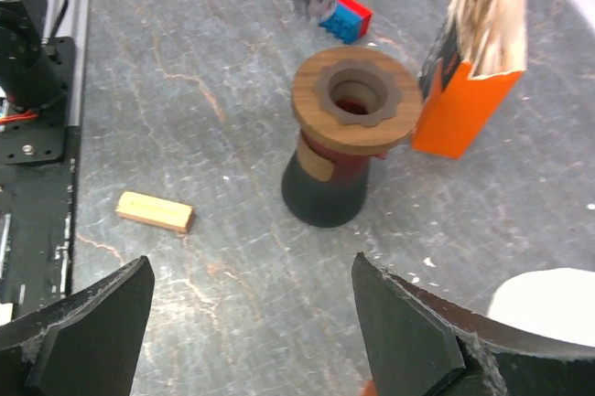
Q1. What advance is still needed to bring the fingertips level with the stand at (355, 96)? [cm] A rough figure will do.
A1. 20 centimetres.

Q2. How much space is there between your fingertips and the filter at (575, 306)? [cm] A rough figure will do.
A2. 12 centimetres.

Q3. Give the lateral move that would center the gripper on the stand at (355, 96). [cm] A rough figure will do.
A3. Right by 8 centimetres.

